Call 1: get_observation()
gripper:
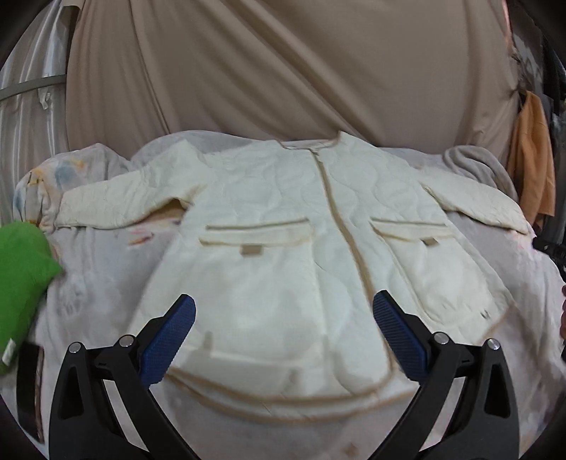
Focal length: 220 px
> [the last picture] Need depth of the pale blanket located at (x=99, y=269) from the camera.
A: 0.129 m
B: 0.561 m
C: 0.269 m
C
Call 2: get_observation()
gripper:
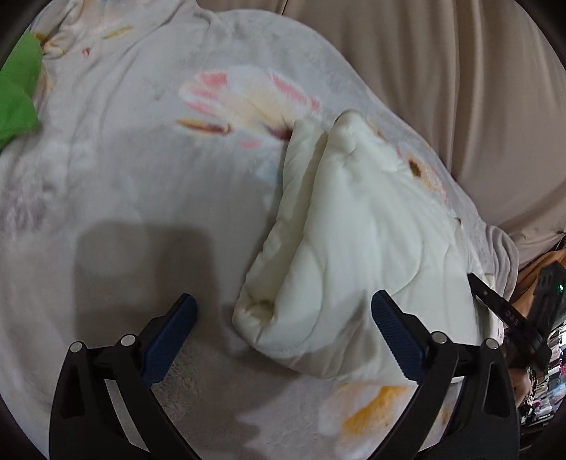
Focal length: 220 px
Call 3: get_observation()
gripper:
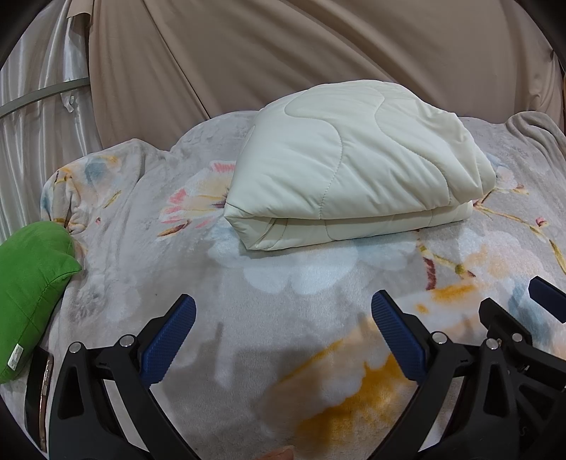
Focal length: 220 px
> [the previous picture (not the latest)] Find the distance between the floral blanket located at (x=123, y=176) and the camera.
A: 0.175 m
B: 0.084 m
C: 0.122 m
C
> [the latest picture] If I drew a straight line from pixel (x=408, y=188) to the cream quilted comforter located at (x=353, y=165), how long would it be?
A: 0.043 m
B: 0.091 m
A
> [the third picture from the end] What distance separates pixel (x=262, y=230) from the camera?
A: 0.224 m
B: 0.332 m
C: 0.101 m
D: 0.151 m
B
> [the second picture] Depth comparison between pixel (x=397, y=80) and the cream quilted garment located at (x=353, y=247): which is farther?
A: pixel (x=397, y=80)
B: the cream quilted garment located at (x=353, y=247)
A
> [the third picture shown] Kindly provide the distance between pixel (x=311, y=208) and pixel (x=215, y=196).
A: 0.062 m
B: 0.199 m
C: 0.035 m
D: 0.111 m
B
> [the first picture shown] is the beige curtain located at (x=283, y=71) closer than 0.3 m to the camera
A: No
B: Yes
A
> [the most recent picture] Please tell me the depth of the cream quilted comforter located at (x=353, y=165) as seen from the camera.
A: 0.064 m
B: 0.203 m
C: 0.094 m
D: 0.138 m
D
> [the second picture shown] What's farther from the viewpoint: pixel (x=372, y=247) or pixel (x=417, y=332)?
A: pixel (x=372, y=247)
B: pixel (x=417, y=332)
A
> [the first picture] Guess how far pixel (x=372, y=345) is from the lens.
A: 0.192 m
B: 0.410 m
A
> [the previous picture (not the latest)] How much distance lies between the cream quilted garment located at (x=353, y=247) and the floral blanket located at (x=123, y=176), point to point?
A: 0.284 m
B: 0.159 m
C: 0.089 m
B
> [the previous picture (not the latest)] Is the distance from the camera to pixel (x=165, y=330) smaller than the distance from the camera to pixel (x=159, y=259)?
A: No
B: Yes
B
